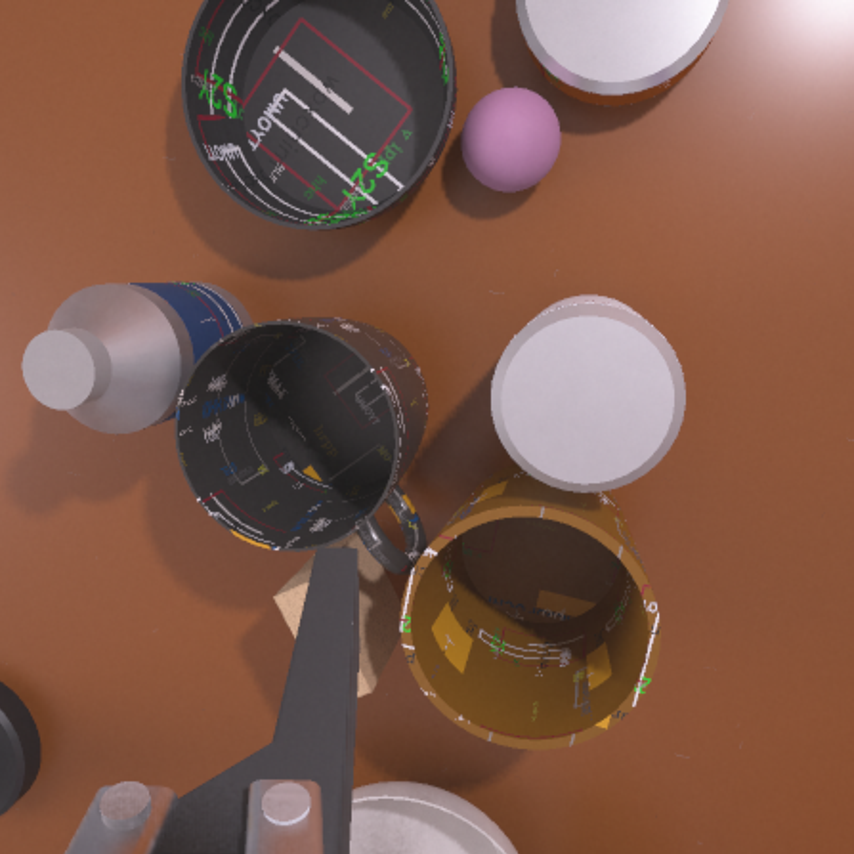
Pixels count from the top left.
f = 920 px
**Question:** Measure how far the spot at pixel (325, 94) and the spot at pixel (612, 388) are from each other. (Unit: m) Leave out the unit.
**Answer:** 0.215

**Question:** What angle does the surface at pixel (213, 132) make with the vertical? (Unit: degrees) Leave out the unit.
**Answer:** 8

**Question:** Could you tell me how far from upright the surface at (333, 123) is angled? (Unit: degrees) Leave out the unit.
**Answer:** 90

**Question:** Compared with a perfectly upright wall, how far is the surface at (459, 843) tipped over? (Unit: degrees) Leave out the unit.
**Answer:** 90

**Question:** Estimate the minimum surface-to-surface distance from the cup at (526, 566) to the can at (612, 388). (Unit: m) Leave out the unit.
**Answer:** 0.008

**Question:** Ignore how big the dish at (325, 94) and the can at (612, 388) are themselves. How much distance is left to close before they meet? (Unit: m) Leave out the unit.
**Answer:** 0.076

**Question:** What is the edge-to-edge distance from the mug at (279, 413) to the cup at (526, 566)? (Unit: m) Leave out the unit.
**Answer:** 0.004

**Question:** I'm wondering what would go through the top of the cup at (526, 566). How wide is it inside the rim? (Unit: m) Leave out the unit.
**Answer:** 0.088

